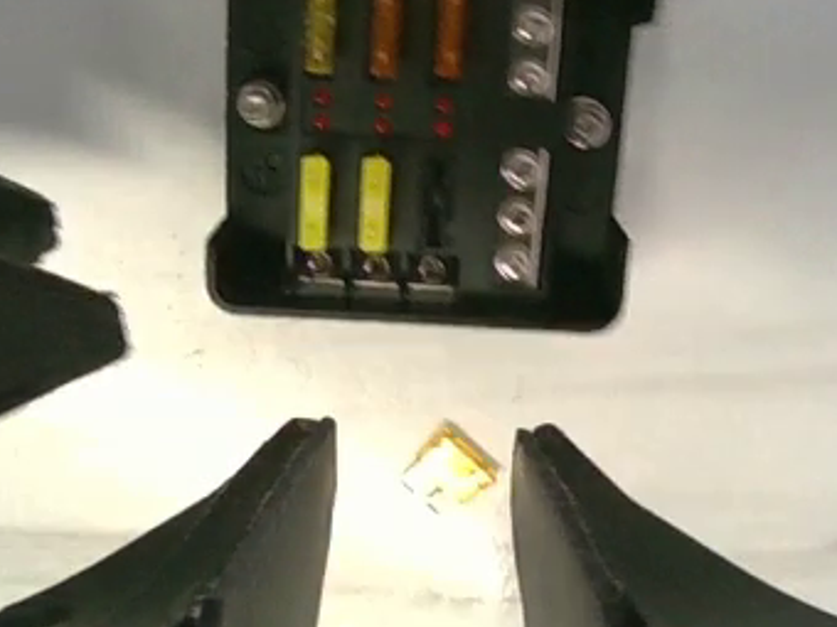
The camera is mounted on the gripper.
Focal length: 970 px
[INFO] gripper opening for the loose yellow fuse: 1.9 cm
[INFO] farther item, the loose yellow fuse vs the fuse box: the loose yellow fuse
